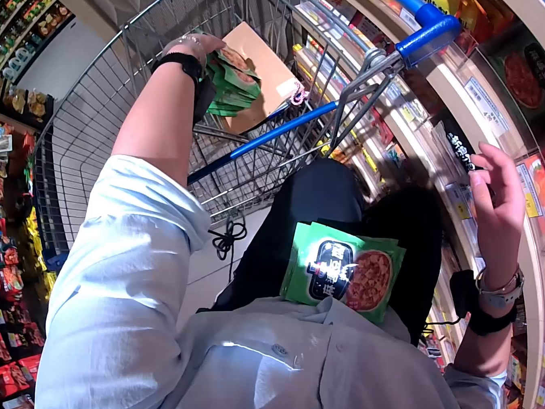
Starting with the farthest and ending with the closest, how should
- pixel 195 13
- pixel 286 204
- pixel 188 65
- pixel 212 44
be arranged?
pixel 195 13 → pixel 286 204 → pixel 212 44 → pixel 188 65

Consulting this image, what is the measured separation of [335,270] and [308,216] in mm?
102

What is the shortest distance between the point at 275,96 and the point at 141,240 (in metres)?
0.384

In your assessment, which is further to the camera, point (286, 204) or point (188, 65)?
point (286, 204)

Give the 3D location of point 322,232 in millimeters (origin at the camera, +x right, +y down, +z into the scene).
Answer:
(71, 40, 349)

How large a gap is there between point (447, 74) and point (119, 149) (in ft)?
1.309

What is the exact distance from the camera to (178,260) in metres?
0.176

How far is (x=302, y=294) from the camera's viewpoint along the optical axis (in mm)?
346

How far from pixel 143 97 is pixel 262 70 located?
31.6 cm

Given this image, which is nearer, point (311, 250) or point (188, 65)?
point (188, 65)

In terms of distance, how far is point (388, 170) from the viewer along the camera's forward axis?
2.041 feet

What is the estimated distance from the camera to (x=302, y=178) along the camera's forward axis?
0.437 metres

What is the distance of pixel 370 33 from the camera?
1.332ft

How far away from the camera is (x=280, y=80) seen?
431 mm

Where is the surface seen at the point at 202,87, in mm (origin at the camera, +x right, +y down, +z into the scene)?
(-95, -159, 301)

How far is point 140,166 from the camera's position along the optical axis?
169mm

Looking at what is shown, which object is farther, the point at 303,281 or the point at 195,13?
the point at 195,13

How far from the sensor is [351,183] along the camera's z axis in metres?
0.433

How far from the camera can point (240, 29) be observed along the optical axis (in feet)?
1.525

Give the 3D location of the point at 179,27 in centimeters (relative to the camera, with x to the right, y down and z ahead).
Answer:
(-24.3, -46.6, 49.8)

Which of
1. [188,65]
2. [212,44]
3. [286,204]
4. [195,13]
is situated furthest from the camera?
[195,13]

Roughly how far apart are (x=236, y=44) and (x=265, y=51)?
0.094 meters

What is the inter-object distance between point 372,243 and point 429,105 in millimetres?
331
